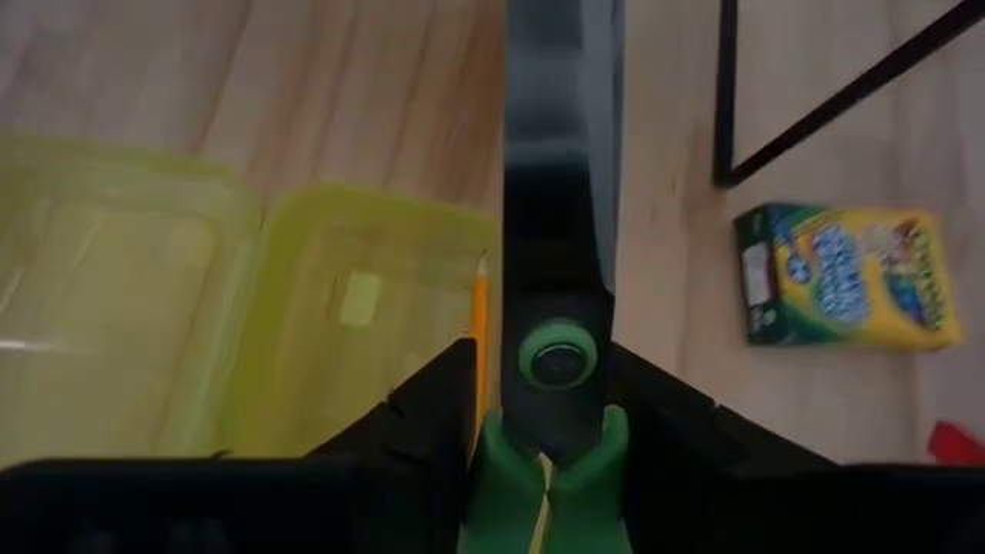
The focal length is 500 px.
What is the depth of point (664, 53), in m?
0.298
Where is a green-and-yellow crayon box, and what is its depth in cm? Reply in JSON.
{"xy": [847, 279], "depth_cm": 25.8}
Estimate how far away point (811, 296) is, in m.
0.251
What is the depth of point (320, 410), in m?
0.218
